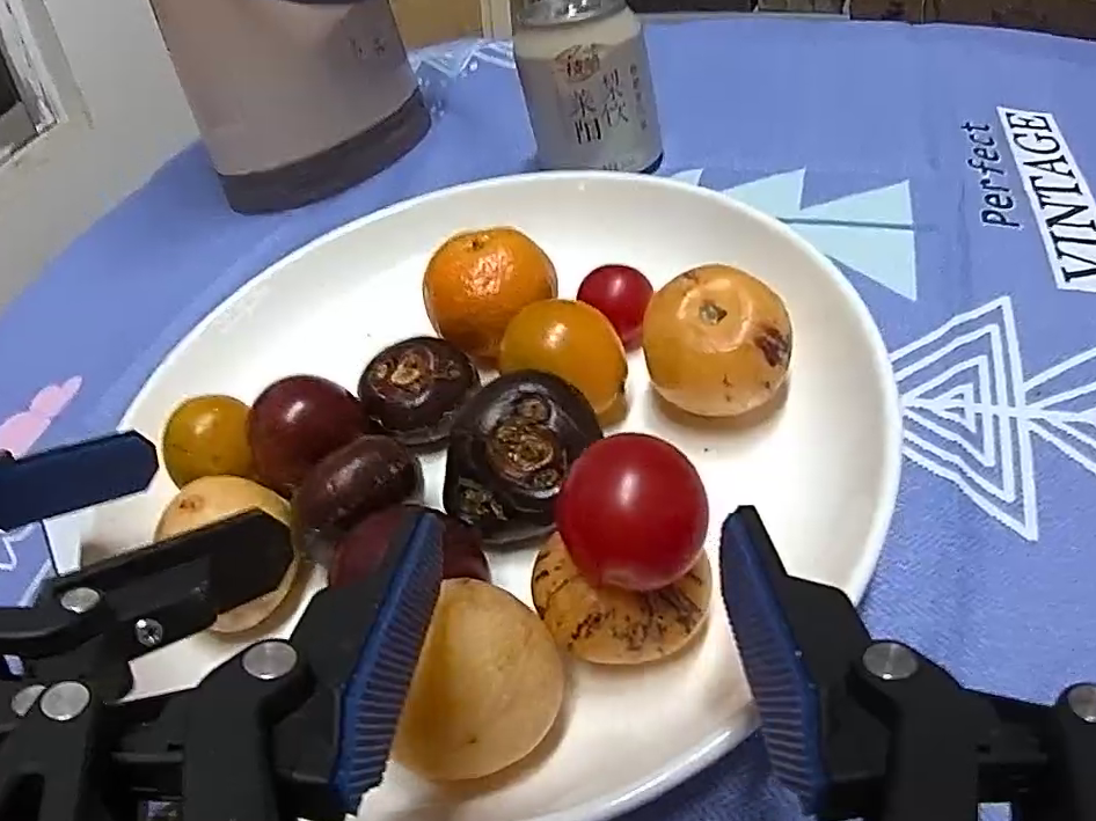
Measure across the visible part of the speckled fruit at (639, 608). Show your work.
Physical span ~ 3.9 cm
Opposite edges: (532, 594), (708, 618)
Span in pixels = sqrt((708 - 532)**2 + (618 - 594)**2) = 178 px
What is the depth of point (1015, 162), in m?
0.304
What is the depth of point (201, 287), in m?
0.365
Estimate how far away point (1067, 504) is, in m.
0.169
